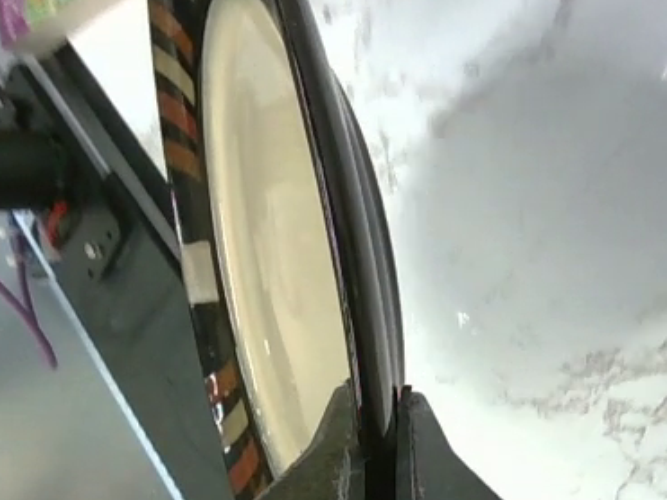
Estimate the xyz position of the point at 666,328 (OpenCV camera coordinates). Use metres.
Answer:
(0.138, 0.032, 0.279)

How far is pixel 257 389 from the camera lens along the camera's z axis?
0.812 ft

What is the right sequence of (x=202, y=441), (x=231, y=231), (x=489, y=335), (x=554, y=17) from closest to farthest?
(x=231, y=231), (x=554, y=17), (x=489, y=335), (x=202, y=441)

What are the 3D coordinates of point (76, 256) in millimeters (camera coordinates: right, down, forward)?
(-197, 6, 559)

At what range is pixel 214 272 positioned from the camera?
0.257m

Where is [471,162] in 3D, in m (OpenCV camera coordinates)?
(0.066, -0.041, 0.337)

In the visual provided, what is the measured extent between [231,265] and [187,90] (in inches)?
2.31

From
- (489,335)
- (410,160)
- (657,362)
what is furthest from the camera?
(410,160)

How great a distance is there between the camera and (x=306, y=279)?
199 millimetres

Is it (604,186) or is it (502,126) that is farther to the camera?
(502,126)

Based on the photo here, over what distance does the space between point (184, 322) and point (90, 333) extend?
0.383 feet

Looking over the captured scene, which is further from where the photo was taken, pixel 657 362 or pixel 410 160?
pixel 410 160

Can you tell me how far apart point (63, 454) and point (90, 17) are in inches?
13.86

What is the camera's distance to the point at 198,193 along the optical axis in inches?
10.04

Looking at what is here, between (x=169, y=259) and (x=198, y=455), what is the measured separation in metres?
0.136

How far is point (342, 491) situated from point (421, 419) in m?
0.035

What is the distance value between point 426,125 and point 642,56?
0.107m

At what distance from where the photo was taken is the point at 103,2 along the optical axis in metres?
0.514

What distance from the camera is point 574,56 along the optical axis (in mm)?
302

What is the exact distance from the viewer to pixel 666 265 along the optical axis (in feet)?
0.914

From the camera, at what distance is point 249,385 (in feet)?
0.831

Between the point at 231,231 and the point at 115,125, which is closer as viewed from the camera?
the point at 231,231

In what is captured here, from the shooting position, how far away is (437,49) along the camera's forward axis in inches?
13.65
